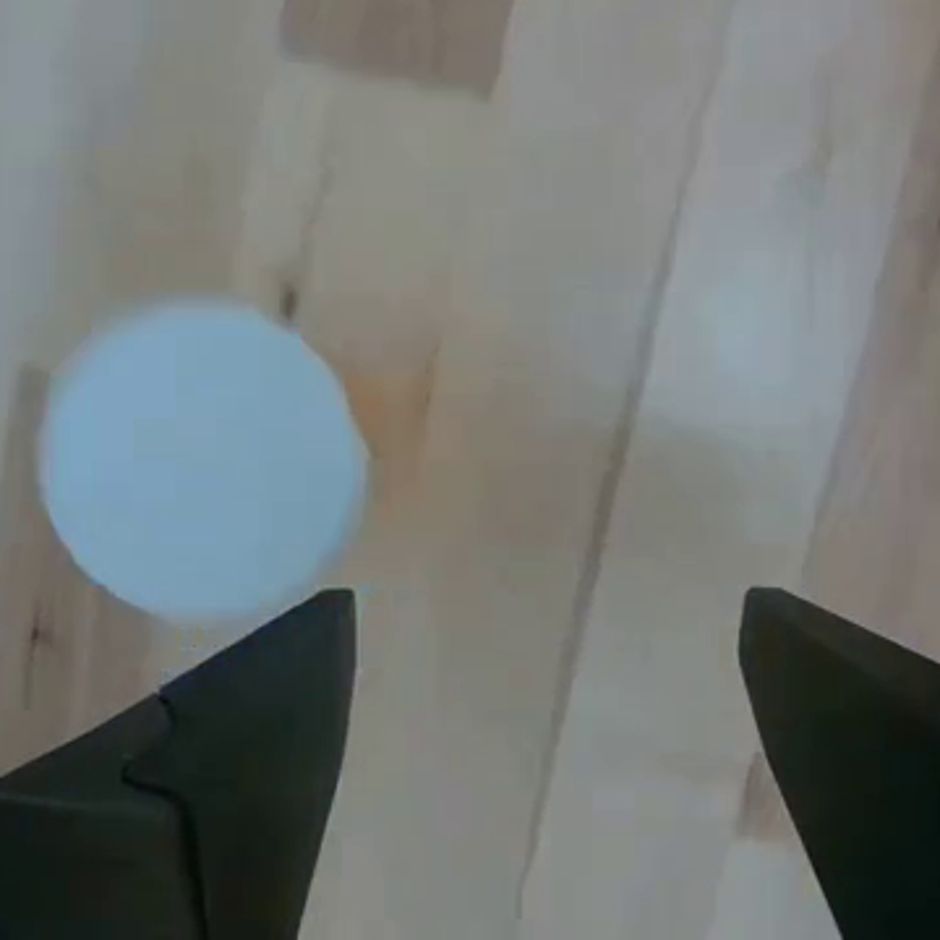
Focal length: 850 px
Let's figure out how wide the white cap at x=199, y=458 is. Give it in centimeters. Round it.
5 cm
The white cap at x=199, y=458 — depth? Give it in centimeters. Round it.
12 cm
